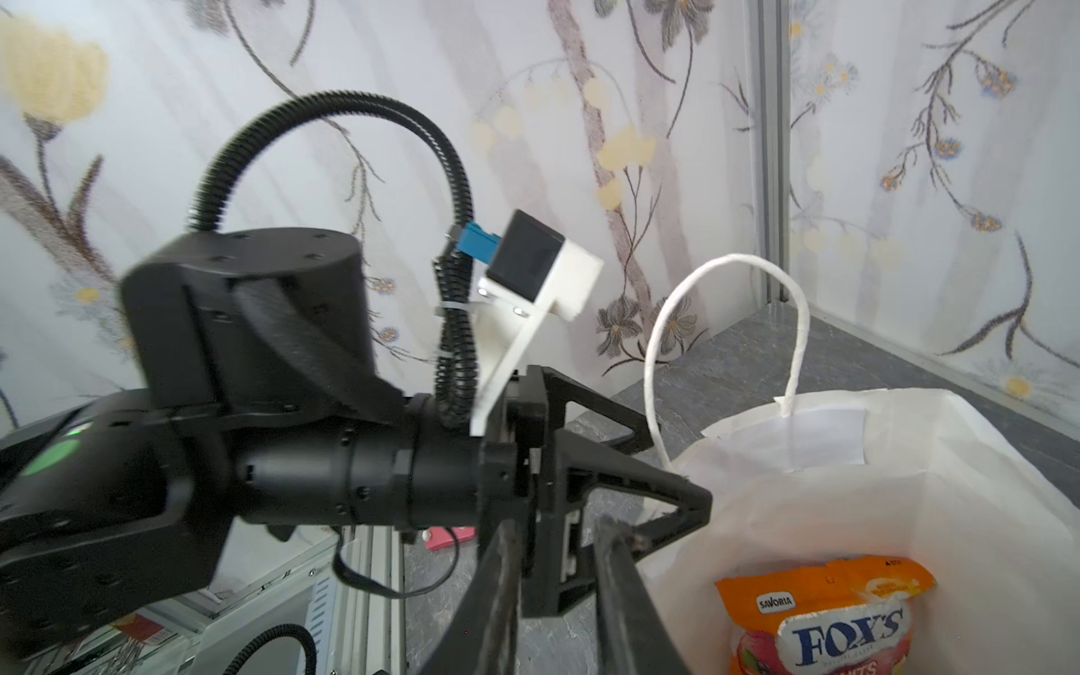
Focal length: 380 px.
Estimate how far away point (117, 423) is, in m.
0.154
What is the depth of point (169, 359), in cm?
13.0
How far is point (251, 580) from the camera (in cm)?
56.6
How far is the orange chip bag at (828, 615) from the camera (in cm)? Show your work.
Real size ≈ 11.1 cm
Opposite edges: (730, 615), (911, 615)
Size in the image = 911 - 730 = 181 px
Depth = focal length * real size / size in the image = 380 * 11.1 / 181 = 23.3 cm
